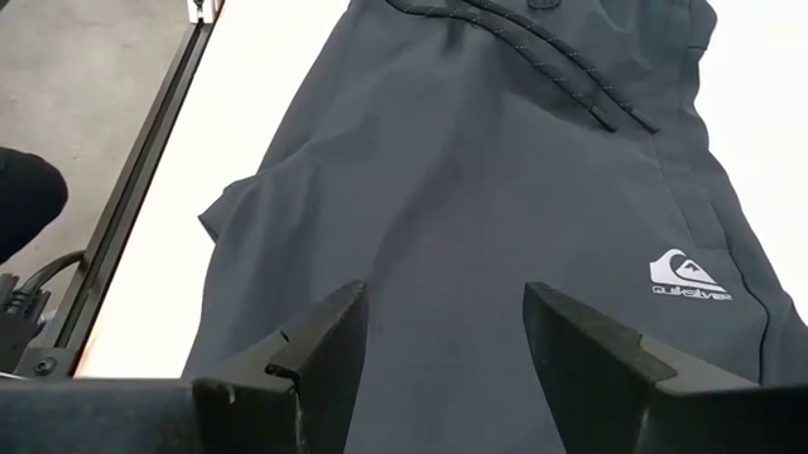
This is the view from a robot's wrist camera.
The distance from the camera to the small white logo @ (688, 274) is 21.2 centimetres.
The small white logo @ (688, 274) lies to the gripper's right.
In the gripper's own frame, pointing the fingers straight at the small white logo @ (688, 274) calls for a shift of 13.8 centimetres right and 4.1 centimetres down.
